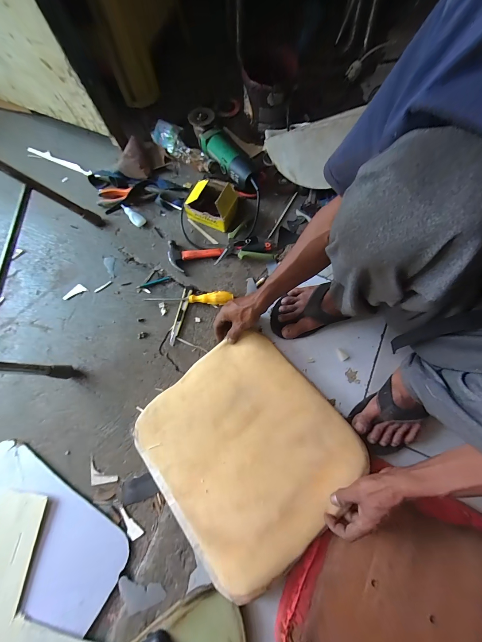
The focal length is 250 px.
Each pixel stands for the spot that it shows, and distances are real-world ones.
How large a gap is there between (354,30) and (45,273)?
1191mm

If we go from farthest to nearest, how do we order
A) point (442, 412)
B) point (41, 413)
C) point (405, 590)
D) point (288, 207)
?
point (288, 207), point (41, 413), point (405, 590), point (442, 412)

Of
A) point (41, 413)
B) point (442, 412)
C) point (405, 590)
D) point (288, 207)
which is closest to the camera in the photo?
point (442, 412)

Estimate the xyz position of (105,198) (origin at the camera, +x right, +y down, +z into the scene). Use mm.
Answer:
(-371, -336, 685)

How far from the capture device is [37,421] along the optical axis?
54.7cm

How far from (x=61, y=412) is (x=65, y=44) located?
0.992 metres

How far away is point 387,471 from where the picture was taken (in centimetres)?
41.2

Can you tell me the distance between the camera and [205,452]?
498mm

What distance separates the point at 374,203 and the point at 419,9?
122.4 cm

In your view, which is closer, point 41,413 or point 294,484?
point 294,484

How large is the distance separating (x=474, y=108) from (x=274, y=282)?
1.096 ft

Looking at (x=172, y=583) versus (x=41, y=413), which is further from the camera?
(x=41, y=413)

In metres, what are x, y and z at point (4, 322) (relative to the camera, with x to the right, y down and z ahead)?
(-0.573, 0.005, 0.606)

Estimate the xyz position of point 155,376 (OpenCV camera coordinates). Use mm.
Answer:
(-197, 127, 576)

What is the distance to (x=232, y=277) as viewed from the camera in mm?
639

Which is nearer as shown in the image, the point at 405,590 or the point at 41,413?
the point at 405,590

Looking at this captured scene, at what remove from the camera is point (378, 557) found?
43.3 cm

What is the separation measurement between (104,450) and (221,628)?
1.220ft

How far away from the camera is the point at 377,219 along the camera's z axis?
18.9 centimetres

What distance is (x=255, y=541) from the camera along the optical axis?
0.430m

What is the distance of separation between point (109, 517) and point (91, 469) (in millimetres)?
100

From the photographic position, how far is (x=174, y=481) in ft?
1.596

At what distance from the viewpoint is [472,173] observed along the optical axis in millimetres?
155
